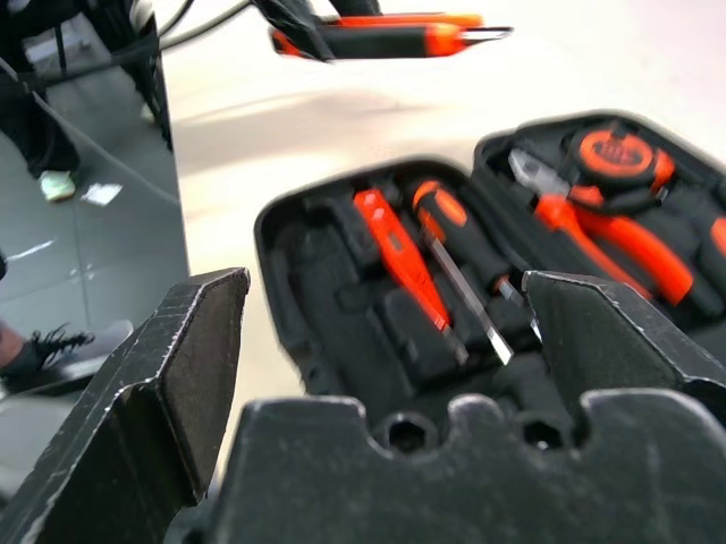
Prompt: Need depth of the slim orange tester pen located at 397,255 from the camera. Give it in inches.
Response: 9.7 inches

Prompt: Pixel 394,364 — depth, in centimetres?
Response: 22.0 centimetres

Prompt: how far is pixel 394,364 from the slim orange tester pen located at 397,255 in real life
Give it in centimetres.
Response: 6.0 centimetres

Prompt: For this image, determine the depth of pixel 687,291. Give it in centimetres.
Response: 22.4 centimetres

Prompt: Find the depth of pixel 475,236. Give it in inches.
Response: 9.9 inches

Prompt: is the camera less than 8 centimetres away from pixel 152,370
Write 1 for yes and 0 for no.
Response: 1

